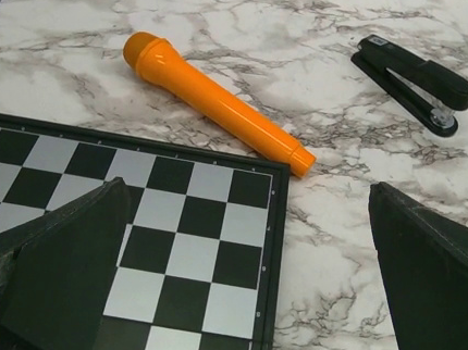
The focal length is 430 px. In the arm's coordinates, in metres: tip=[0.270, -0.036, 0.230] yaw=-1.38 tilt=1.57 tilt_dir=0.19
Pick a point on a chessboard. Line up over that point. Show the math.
Chessboard: at (188, 323)
Where the gripper would land: (221, 341)
Gap right in the picture ~ -0.024 m
Gap up in the picture ~ 0.012 m
Picture right, in the arm's axes = (cos(yaw), sin(yaw)) = (cos(-1.38), sin(-1.38)) = (0.190, -0.982)
Picture up, in the arm's axes = (-sin(yaw), cos(yaw)) = (0.982, 0.190)
Move = gap right * picture right + gap up * picture up = -0.024 * (0.190, -0.982) + 0.012 * (0.982, 0.190) = (0.007, 0.026) m
Target = tip + move = (0.270, -0.036) + (0.007, 0.026) = (0.277, -0.010) m
Length of the move = sqrt(0.007**2 + 0.026**2) = 0.027 m
Lined up to begin with (within 0.02 m)? 0.027 >= 0.02, so no
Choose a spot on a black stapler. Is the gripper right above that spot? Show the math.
Black stapler: at (382, 60)
Where the gripper would land: (221, 341)
Gap right in the picture ~ 0.166 m
Gap up in the picture ~ 0.310 m
Picture right, in the arm's axes = (cos(yaw), sin(yaw)) = (cos(-1.38), sin(-1.38)) = (0.190, -0.982)
Picture up, in the arm's axes = (-sin(yaw), cos(yaw)) = (0.982, 0.190)
Move = gap right * picture right + gap up * picture up = 0.166 * (0.190, -0.982) + 0.310 * (0.982, 0.190) = (0.336, -0.104) m
Target = tip + move = (0.270, -0.036) + (0.336, -0.104) = (0.606, -0.140) m
Length of the move = sqrt(0.336**2 + (-0.104)**2) = 0.352 m
Lined up (within 0.02 m)? 0.352 >= 0.02, so no
